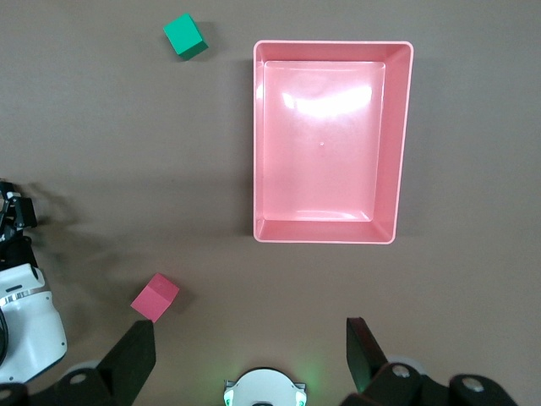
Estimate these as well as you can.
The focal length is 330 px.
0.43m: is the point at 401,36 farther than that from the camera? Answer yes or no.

Yes.

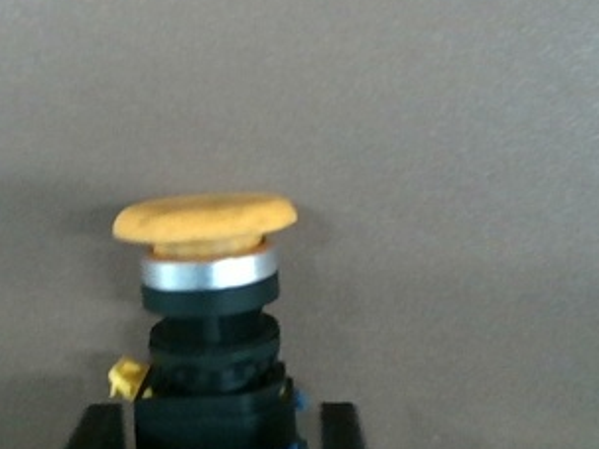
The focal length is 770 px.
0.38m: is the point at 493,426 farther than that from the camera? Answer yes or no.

No.

